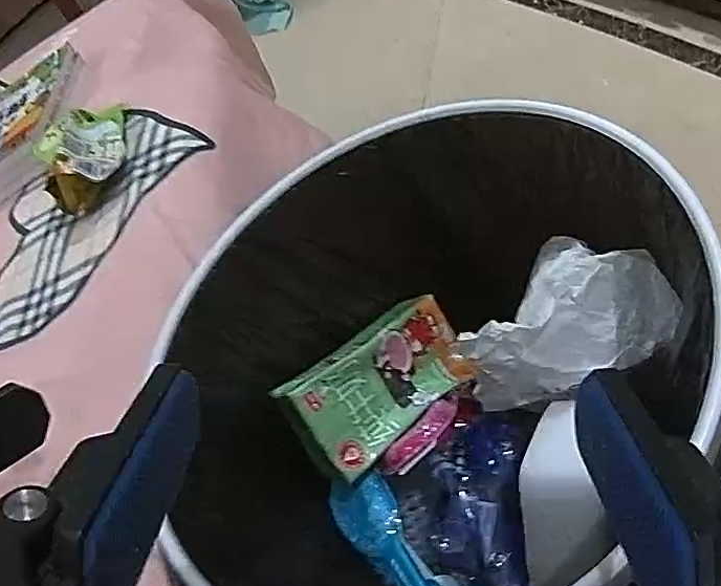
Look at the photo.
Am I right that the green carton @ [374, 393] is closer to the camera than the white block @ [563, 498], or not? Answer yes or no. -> no
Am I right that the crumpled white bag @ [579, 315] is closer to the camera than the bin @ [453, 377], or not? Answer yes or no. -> yes
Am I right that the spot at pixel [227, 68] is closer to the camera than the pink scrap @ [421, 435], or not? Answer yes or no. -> no
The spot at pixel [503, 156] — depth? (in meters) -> Looks like 0.244 m.
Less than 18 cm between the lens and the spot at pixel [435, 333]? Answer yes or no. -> no
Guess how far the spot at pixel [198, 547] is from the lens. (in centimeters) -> The depth is 19.2 cm.
